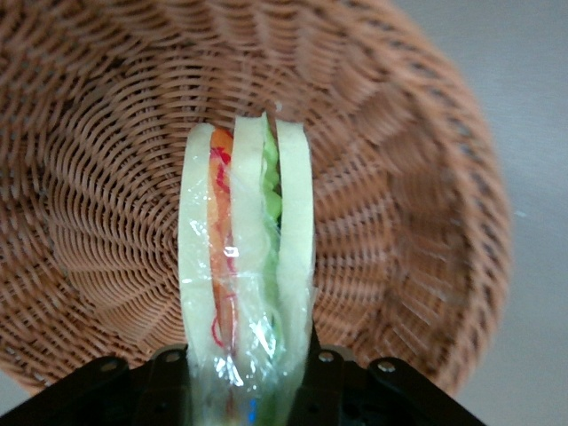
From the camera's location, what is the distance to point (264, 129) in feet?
0.513

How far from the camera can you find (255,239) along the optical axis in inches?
5.30

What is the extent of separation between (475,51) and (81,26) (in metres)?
0.181

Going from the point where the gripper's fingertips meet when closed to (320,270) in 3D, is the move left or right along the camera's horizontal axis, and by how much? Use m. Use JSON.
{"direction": "right", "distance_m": 0.032}

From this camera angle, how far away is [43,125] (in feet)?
0.608

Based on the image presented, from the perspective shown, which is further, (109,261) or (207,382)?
(109,261)

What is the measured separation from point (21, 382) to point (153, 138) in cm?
17.5

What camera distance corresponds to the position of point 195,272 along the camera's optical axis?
5.18 inches

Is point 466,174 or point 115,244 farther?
point 115,244

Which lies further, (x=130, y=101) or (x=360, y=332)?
(x=360, y=332)

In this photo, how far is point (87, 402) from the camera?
3.77 inches

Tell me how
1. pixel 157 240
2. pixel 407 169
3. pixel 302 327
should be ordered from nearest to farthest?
pixel 302 327, pixel 407 169, pixel 157 240

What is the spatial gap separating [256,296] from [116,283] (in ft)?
0.459

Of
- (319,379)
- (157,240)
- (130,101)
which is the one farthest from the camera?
(157,240)

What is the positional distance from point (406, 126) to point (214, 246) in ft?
0.299

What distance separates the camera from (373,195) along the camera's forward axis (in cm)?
18.1

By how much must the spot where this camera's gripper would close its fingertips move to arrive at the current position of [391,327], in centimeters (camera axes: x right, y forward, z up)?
(7.3, 3.6, -1.2)

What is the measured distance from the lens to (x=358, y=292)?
0.672 ft

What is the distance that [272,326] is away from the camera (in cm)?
12.6

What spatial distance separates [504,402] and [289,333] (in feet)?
0.696

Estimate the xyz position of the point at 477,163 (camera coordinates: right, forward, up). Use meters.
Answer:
(0.072, 0.129, 0.020)

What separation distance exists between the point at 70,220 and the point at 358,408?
0.197 meters

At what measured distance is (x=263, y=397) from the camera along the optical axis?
0.121 meters

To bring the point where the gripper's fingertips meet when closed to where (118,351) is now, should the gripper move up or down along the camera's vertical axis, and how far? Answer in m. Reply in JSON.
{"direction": "down", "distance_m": 0.043}

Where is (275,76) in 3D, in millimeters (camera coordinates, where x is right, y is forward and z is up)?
(-5, 166, 68)

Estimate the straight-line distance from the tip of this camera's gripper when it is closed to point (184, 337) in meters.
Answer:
0.099

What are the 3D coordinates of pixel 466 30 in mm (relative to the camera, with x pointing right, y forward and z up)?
(84, 159, 87)
